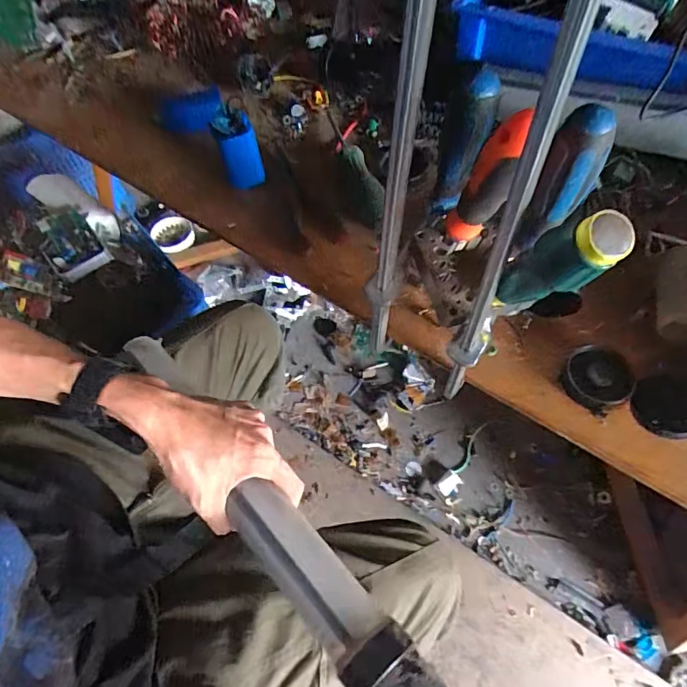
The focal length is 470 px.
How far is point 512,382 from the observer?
15.57 inches

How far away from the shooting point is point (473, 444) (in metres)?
1.115

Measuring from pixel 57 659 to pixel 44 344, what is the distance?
0.234m

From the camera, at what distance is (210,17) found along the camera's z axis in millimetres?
644

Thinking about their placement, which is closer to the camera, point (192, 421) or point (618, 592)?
point (192, 421)

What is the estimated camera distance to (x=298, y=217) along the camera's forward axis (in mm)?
505

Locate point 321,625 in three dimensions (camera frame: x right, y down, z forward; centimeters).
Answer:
(-1.5, 19.8, 32.6)

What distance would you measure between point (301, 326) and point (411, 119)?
1064 millimetres

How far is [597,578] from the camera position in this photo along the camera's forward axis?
97.2 cm

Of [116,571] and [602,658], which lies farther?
[602,658]

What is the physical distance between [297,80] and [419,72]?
43.4cm

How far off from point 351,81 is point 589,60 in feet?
0.811

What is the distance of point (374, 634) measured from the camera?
0.318 m

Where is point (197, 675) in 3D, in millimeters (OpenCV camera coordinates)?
(-130, 296, 413)

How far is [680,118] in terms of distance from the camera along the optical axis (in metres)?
0.416

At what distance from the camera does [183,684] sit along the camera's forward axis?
0.411m

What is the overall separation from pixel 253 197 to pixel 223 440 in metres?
0.278

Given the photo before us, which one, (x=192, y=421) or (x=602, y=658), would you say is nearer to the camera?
(x=192, y=421)

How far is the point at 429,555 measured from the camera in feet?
1.845

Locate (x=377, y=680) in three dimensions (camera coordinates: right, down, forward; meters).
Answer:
(0.021, 0.214, 0.295)

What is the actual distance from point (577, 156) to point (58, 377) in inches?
15.25

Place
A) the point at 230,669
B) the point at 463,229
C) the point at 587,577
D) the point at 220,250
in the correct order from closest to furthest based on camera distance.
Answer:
the point at 463,229 < the point at 230,669 < the point at 587,577 < the point at 220,250

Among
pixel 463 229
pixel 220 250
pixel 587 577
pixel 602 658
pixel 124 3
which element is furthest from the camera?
pixel 220 250
